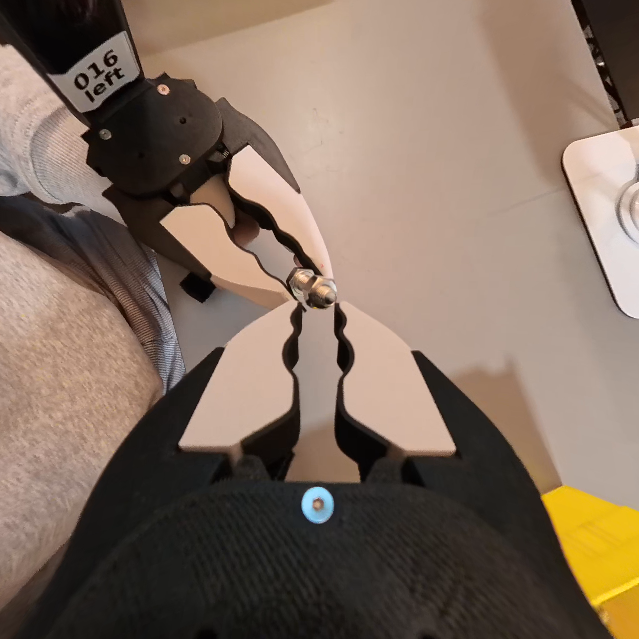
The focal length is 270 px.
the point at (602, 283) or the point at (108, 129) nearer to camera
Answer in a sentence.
Comparing how far the point at (602, 283) and the point at (108, 129) are from the camera, the nearer is the point at (108, 129).
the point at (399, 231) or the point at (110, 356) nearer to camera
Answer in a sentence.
Comparing how far the point at (399, 231) and the point at (110, 356) are from the camera, the nearer is the point at (110, 356).
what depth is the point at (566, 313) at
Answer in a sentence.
From the viewpoint of this photo, the point at (566, 313) is 309 mm away.
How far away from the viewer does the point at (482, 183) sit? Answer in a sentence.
Seen from the camera, the point at (482, 183) lies at a depth of 315 mm.
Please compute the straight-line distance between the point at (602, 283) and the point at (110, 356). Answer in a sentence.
As the crow flies, the point at (602, 283) to the point at (110, 356) is 538 mm.
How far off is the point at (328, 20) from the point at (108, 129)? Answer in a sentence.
The estimated distance from the point at (328, 20) to the point at (108, 129) is 326 mm.
